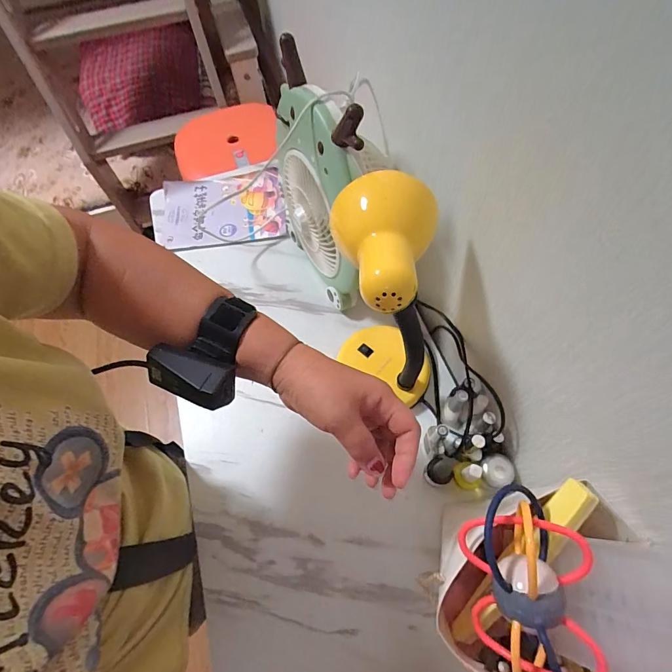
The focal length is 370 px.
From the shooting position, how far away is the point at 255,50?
1.17 meters

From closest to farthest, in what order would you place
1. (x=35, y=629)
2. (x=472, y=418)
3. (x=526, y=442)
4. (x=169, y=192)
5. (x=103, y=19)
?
(x=35, y=629), (x=526, y=442), (x=472, y=418), (x=169, y=192), (x=103, y=19)

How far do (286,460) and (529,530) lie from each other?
12.91 inches

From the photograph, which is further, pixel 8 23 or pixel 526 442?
pixel 8 23

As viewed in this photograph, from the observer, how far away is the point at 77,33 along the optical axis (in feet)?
5.46

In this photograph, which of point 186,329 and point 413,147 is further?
point 413,147

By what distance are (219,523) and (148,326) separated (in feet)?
1.03

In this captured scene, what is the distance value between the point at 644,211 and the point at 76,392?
0.44 metres

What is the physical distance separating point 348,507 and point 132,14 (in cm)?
206.1

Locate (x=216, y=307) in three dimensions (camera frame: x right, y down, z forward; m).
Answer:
(-0.099, -0.024, 0.309)

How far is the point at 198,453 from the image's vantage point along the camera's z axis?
528 millimetres

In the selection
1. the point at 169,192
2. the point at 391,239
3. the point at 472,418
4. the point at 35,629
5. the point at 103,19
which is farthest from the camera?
the point at 103,19

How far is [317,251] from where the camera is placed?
1.893 ft

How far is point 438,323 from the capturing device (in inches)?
21.86

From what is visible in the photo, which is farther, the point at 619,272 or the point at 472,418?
the point at 472,418

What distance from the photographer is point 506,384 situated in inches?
17.19

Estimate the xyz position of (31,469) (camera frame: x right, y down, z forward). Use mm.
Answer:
(-176, 77, 217)

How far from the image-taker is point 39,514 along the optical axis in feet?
0.70

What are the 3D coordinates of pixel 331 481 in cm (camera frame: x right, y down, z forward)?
(-0.7, 19.8, 50.8)

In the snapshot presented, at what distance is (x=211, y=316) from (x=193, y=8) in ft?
3.62

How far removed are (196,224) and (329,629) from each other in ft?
2.30

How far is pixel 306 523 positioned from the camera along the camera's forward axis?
0.48 m

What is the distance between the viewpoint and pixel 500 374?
0.44 metres
